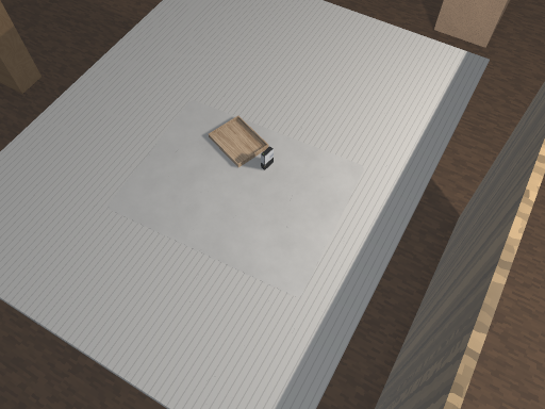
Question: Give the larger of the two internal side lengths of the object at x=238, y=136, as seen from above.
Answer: Roughly 117 mm.

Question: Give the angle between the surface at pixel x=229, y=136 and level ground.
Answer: Roughly 0 deg.

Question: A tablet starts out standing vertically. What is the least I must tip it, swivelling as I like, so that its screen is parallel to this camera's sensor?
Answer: Roughly 59 deg.

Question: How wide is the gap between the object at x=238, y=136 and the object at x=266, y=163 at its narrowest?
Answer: Roughly 30 mm.

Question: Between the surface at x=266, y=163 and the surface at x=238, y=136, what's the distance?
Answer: Roughly 121 mm.

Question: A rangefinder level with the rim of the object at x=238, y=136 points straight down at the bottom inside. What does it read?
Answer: Roughly 11 mm.

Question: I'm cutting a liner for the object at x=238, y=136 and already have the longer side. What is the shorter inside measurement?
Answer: Roughly 89 mm.

